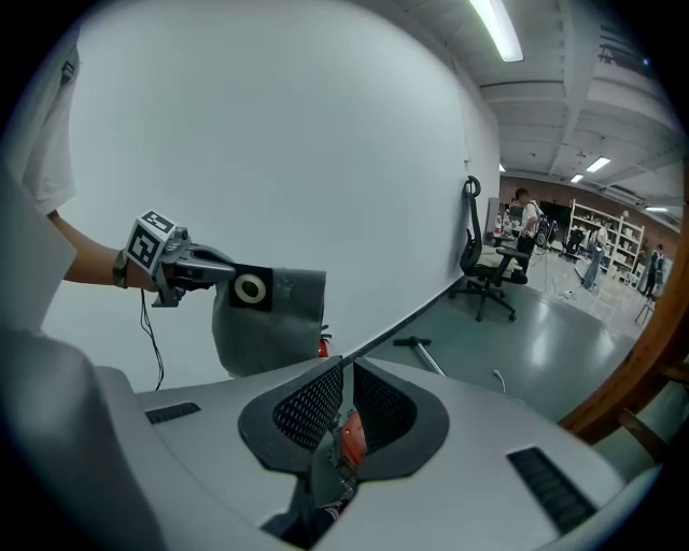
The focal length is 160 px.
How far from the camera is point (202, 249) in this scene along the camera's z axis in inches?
9.52

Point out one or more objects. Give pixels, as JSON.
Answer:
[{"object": "white ring", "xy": [250, 290]}, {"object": "bag", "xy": [275, 335]}, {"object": "red cleaner", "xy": [350, 440]}]

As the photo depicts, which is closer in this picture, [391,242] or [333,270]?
[333,270]

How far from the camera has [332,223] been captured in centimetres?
61.3

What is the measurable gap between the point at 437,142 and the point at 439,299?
1.33 m

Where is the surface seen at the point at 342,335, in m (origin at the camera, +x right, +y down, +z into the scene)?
(-0.017, 0.319, 0.856)

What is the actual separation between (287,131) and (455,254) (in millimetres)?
1609

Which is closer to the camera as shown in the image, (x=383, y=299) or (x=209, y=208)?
(x=209, y=208)

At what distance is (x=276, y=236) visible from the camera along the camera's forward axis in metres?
0.51

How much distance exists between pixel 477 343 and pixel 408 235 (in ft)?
3.15

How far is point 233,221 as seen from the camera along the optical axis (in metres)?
0.42

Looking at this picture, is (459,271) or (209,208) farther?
(459,271)

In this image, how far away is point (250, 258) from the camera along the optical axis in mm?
487

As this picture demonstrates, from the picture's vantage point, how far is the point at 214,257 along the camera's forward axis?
25.7 centimetres

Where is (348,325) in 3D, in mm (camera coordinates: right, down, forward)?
(12, 263, 854)

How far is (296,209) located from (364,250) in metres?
0.36

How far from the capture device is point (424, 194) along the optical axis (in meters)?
0.86

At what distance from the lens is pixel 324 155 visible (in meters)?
0.50
